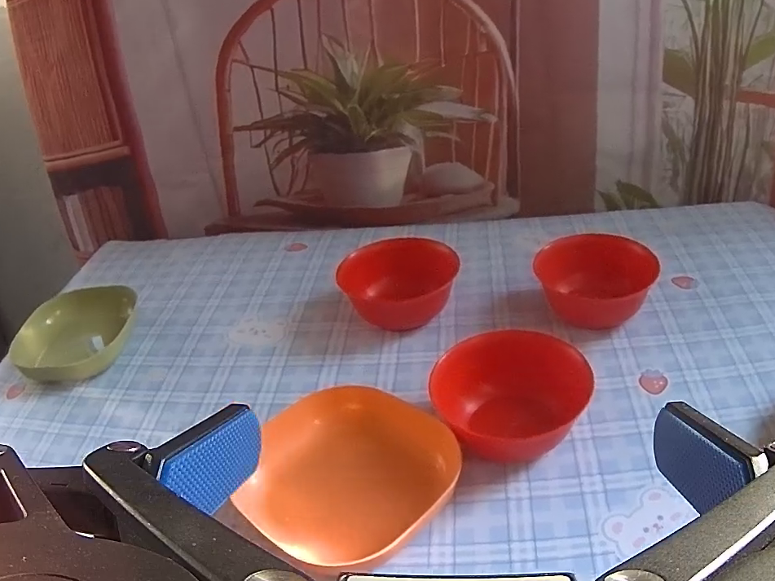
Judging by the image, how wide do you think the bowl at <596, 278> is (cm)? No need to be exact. 11 centimeters
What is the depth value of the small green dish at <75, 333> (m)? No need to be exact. 0.59 meters
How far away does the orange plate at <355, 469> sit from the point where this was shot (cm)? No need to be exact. 42 centimeters
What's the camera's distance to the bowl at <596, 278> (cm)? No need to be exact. 60 centimeters
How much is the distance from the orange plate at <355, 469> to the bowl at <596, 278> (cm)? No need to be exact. 31 centimeters
